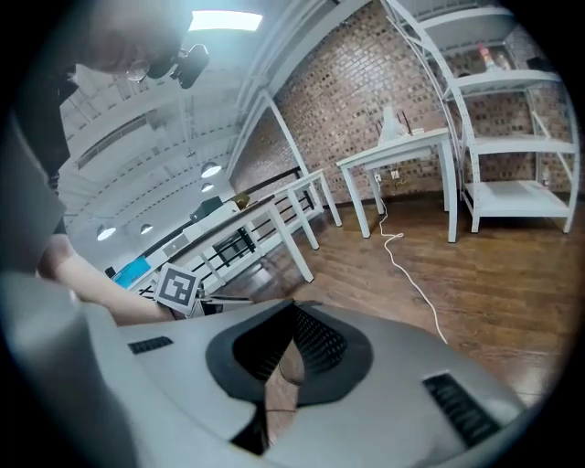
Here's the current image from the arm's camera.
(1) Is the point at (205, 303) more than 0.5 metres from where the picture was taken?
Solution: Nope.
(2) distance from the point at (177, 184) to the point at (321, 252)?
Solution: About 5.73 metres.
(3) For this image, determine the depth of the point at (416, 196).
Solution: About 1.31 metres.
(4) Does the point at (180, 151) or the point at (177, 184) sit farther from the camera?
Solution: The point at (177, 184).
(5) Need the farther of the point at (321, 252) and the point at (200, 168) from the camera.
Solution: The point at (200, 168).
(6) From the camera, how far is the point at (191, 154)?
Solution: About 2.41 metres.
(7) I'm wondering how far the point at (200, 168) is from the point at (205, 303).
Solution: About 6.10 metres.
